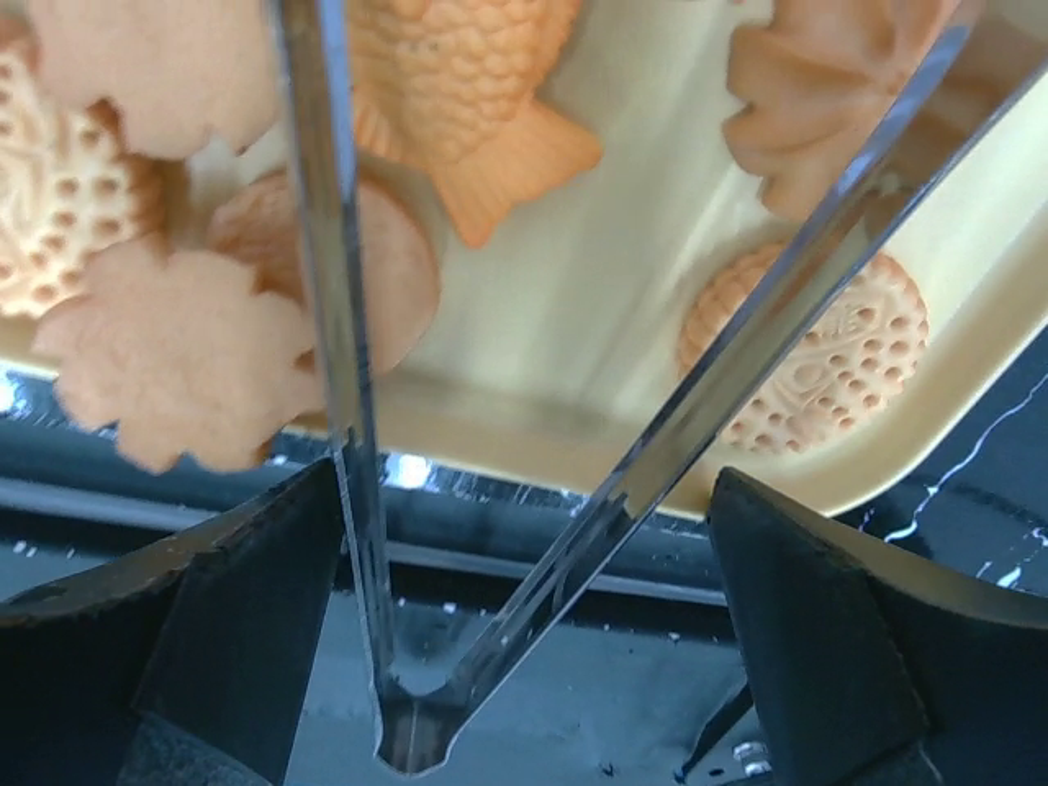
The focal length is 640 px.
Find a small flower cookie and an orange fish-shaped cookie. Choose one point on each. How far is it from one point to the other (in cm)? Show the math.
Small flower cookie: at (176, 352), depth ≈ 10.6 cm
Orange fish-shaped cookie: at (449, 72), depth ≈ 9.0 cm
Difference in the image plane ≈ 6.1 cm
Depth difference = 10.6 - 9.0 = 1.6 cm
Straight-line distance = √(difference in the image plane² + depth difference²) = √(6.1² + 1.6²) = 6.3 cm
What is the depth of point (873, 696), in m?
0.08
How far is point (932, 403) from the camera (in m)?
0.14
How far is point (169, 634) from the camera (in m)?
0.08
